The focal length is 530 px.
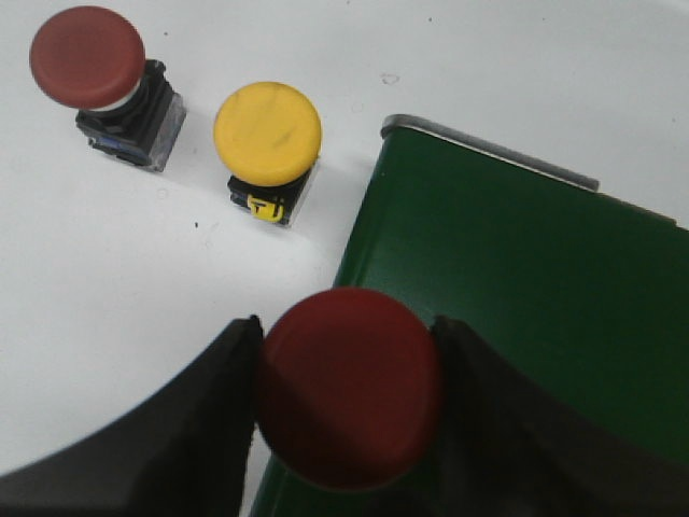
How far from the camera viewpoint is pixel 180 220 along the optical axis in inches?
9.88

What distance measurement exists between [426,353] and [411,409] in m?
0.012

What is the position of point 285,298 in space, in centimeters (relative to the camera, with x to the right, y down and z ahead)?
(-2.8, 3.0, 24.9)

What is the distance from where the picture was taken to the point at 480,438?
91 mm

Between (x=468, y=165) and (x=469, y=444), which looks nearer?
(x=469, y=444)

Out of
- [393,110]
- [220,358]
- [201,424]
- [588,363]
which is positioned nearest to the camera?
[201,424]

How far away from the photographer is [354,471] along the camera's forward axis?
10.3 cm

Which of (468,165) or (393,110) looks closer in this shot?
(468,165)

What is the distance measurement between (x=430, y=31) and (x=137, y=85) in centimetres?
15.7

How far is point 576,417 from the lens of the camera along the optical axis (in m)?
0.080

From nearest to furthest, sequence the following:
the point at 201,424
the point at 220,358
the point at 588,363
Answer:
1. the point at 201,424
2. the point at 220,358
3. the point at 588,363

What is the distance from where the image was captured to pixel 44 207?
0.814 feet

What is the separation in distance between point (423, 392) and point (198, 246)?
16.8cm

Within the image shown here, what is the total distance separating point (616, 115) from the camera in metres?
0.278

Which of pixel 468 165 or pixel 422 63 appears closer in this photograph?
pixel 468 165

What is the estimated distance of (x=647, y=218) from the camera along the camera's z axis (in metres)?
0.194

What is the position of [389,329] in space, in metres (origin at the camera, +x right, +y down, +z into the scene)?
(0.009, 0.020, 0.110)

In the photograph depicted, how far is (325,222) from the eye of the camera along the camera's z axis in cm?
25.7

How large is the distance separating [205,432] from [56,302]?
7.57 inches

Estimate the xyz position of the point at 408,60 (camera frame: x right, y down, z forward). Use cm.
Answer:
(3.3, -9.0, 27.6)

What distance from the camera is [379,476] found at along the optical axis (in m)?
0.103

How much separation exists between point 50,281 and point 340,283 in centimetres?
14.3
